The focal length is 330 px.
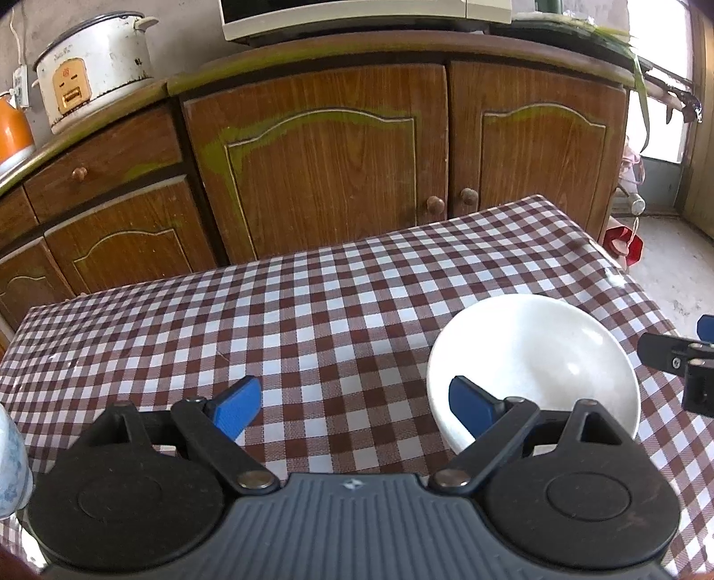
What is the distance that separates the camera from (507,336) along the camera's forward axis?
225 millimetres

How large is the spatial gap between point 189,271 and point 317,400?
426mm

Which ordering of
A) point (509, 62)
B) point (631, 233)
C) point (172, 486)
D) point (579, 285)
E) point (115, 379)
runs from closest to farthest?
point (172, 486)
point (115, 379)
point (579, 285)
point (509, 62)
point (631, 233)

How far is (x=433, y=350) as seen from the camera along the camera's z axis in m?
0.205

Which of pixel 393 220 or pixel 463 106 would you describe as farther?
pixel 393 220

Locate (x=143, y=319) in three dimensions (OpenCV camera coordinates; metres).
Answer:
(-0.243, 0.019, 0.325)

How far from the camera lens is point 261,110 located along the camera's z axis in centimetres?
37.9

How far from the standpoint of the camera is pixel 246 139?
403 millimetres

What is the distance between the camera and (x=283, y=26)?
1.160ft

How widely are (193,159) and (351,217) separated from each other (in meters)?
0.264

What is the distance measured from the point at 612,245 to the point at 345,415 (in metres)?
0.963

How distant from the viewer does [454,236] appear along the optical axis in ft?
1.308

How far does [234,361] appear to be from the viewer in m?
0.272

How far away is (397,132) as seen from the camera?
417 millimetres

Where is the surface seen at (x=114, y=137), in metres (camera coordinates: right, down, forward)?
(-0.371, -0.256, 0.361)

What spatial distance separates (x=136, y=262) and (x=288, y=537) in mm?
620

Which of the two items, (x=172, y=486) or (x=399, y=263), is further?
(x=399, y=263)
